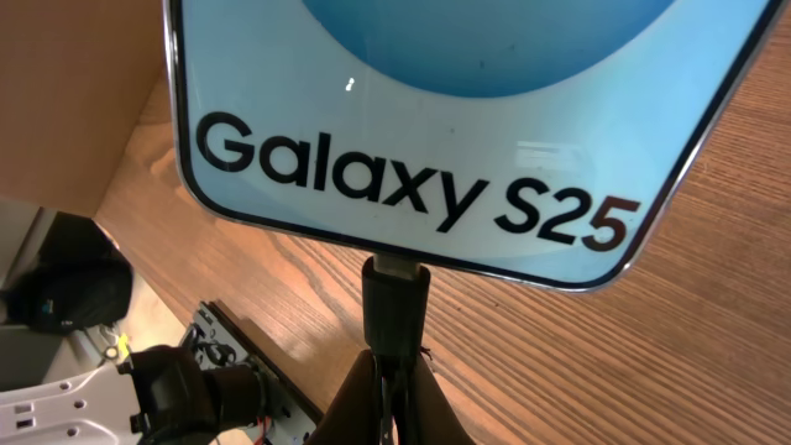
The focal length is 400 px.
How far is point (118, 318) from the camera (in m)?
2.132
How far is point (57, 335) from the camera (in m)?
2.125
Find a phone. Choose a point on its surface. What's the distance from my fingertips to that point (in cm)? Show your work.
Where the fingertips would meet: at (390, 368), depth ≈ 9.5 cm
Phone: at (465, 135), depth ≈ 5.4 cm
Ahead = object depth - fingertip depth = 5.4 - 9.5 = -4.1 cm
Right of the fingertips ≈ 1.0 cm
Down from the fingertips ≈ -4.6 cm
Distance = √(ahead² + right² + down²) = √((-4.1)² + 1.0² + (-4.6)²) = 6.2 cm
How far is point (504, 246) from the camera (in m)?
0.060
